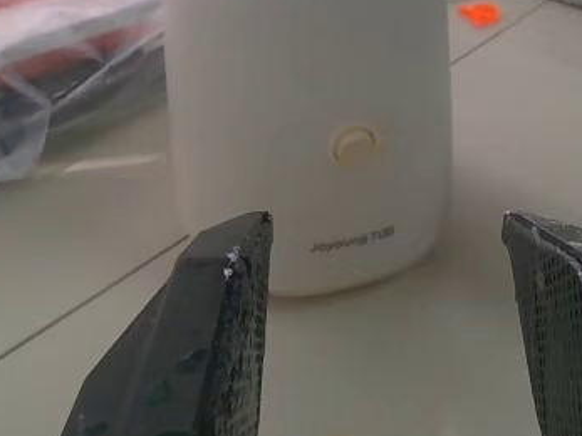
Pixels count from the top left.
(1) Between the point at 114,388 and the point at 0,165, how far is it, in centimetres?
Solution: 31.2 cm
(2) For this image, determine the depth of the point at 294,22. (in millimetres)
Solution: 232 mm
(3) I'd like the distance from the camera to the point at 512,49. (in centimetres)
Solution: 48.2 cm
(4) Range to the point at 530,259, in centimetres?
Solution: 9.2 cm
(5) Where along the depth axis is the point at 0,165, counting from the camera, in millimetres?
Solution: 346 mm
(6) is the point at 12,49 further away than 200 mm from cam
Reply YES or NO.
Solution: YES
